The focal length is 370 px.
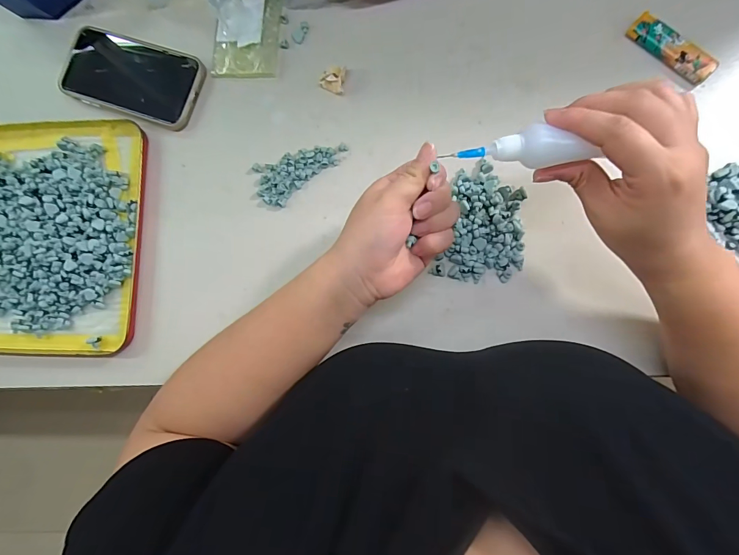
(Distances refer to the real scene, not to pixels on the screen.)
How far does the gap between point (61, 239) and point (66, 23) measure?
271 millimetres

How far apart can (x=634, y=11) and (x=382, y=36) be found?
0.233 m

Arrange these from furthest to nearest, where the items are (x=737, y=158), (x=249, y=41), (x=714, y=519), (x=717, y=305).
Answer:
(x=249, y=41)
(x=737, y=158)
(x=717, y=305)
(x=714, y=519)

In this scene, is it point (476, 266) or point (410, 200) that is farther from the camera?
point (476, 266)

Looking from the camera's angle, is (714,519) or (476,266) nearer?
(714,519)

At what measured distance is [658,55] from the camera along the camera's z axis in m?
0.338

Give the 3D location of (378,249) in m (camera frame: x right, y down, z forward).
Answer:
(0.007, -0.020, 0.267)

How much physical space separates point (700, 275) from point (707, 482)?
12.4cm

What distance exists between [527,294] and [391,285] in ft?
0.446

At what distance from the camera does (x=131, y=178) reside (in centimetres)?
39.3

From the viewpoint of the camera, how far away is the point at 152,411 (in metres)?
0.304

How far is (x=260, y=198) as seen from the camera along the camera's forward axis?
37.2 cm

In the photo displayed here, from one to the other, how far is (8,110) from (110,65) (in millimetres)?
150

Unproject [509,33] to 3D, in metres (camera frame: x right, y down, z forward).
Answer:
(0.132, -0.230, 0.354)

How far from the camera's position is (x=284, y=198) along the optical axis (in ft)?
1.213

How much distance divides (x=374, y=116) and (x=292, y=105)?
0.281 ft

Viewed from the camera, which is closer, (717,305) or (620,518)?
(620,518)

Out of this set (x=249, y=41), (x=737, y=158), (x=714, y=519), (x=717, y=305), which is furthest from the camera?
(x=249, y=41)

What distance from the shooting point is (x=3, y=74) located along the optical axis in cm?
44.0

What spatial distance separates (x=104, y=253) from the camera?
37.6 cm

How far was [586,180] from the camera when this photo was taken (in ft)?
0.784

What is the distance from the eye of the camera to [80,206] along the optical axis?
0.383m

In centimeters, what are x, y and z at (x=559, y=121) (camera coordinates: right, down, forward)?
(11.5, -9.4, 22.6)
